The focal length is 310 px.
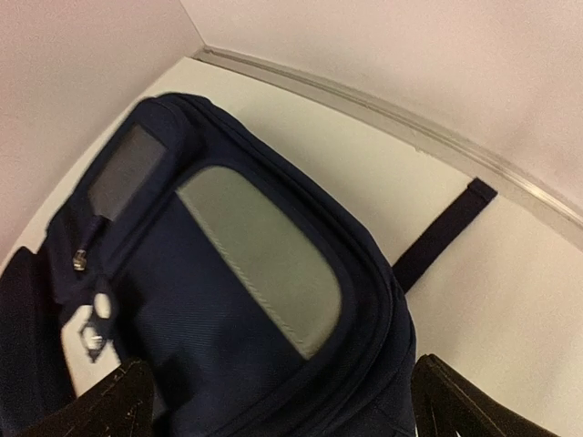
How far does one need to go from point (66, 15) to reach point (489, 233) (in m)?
0.646

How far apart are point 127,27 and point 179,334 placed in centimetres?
54.8

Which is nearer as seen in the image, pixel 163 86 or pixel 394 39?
pixel 394 39

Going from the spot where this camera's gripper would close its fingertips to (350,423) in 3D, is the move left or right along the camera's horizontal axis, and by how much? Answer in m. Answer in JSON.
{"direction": "right", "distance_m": 0.027}

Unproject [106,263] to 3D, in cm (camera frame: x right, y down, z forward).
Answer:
(-12.2, 3.0, 19.0)

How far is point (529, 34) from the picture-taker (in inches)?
5.78

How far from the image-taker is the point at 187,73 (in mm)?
508

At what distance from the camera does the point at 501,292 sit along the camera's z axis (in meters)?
0.200

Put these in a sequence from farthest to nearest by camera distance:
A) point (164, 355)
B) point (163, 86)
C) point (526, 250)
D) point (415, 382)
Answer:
1. point (163, 86)
2. point (526, 250)
3. point (164, 355)
4. point (415, 382)

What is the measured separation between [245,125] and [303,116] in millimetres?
75

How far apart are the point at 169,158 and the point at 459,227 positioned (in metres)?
0.231

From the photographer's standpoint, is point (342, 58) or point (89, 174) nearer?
point (89, 174)

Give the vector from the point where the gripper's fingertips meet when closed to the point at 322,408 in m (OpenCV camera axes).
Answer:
(0.014, 0.030, 0.024)

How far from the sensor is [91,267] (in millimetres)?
195

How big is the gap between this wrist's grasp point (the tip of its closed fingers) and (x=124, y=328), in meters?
0.118

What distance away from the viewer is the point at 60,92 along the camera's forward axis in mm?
419

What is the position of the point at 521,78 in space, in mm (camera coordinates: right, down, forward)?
(185, -110, 180)

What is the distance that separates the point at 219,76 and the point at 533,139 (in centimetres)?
44.2

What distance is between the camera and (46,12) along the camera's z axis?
1.064ft

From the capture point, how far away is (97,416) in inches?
2.40

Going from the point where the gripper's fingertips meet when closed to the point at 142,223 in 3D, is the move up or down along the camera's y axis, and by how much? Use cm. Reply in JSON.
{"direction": "up", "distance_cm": 4.9}

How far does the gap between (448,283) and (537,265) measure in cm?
8.4

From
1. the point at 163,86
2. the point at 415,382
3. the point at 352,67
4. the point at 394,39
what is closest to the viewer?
the point at 415,382

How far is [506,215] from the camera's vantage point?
0.744 ft

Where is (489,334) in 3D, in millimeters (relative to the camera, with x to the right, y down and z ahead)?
(152, 86, 189)

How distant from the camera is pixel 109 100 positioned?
497 millimetres
